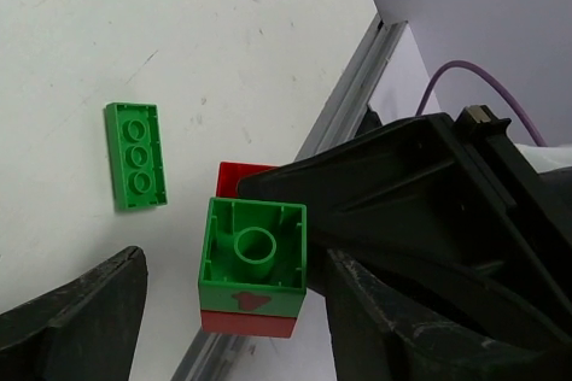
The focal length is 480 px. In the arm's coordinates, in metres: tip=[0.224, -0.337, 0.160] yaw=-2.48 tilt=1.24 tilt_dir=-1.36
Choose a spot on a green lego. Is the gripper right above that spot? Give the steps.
Green lego: at (254, 256)
Going straight down, the gripper lands at: (233, 259)
Error right in the picture ≈ 0.008 m
Error up in the picture ≈ 0.001 m
Picture right, in the arm's axes = (cos(yaw), sin(yaw)) = (cos(-2.48), sin(-2.48)) = (-0.789, -0.614)
Picture up, in the arm's axes = (-sin(yaw), cos(yaw)) = (0.614, -0.789)
Move = error right × picture right + error up × picture up = 0.008 × (-0.789, -0.614) + 0.001 × (0.614, -0.789) = (-0.006, -0.006) m
Target = tip + move = (0.224, -0.337) + (-0.006, -0.006) = (0.218, -0.343) m
Distance to move = √((-0.006)² + (-0.006)²) = 0.008 m
Lined up (within 0.02 m)? 0.008 < 0.02, so yes
